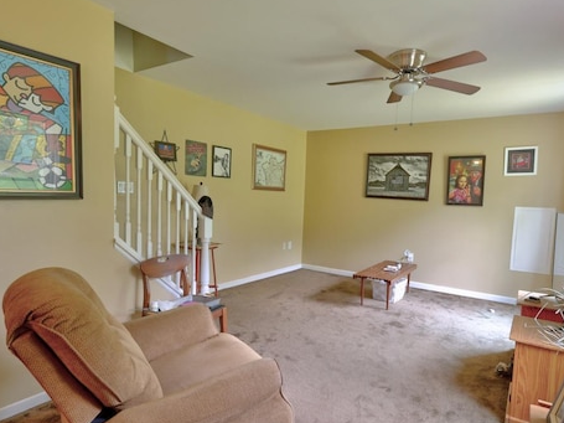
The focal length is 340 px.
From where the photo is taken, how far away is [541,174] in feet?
13.0

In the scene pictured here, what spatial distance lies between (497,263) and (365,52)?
354 centimetres

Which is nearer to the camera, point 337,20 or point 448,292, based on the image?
point 337,20

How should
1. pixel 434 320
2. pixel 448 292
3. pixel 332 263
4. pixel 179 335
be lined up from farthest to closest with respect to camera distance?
pixel 332 263 → pixel 448 292 → pixel 434 320 → pixel 179 335

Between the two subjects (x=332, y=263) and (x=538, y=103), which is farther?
(x=332, y=263)

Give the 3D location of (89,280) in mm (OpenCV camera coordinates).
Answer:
(-1238, 458, 2304)

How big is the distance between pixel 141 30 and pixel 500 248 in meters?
4.56

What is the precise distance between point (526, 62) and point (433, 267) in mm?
2923

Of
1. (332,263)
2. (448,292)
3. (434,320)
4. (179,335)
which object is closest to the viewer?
(179,335)

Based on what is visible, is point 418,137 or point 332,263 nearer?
point 418,137

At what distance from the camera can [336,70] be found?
301cm

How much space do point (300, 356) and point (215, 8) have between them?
2.56 m

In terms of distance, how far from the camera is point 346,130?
5548 mm

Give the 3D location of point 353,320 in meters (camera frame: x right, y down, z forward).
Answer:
(0.78, 1.17, 3.51)

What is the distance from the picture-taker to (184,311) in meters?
2.06

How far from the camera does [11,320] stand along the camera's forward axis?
3.70ft

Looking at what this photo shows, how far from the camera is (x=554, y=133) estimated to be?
153 inches

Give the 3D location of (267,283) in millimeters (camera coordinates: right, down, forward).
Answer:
(-199, 1065, 4977)

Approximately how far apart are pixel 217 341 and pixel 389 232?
12.3 feet

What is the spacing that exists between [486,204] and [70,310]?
184 inches

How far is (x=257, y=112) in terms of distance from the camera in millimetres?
4811

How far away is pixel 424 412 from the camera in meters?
2.00

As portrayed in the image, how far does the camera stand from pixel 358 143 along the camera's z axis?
17.8ft
